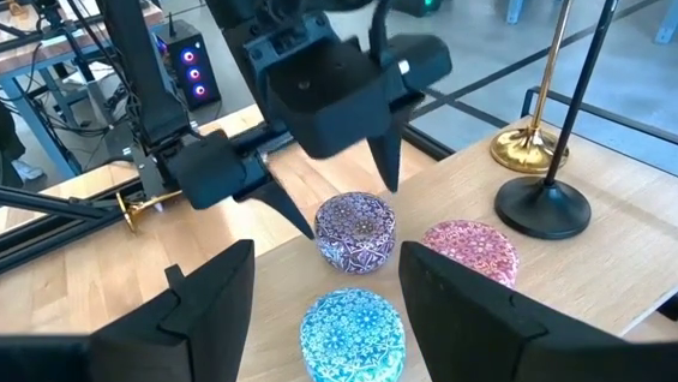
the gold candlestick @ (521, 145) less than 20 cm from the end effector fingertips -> Nope
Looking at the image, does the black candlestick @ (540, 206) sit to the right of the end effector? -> Yep
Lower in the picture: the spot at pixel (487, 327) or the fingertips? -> The spot at pixel (487, 327)
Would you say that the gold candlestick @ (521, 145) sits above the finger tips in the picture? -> Yep
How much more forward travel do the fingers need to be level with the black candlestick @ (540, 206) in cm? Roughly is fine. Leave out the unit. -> 19
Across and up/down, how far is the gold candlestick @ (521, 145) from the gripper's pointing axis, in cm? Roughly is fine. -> right: 20 and down: 3
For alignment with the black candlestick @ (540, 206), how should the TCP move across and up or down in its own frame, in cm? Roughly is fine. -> right: 18 and down: 6
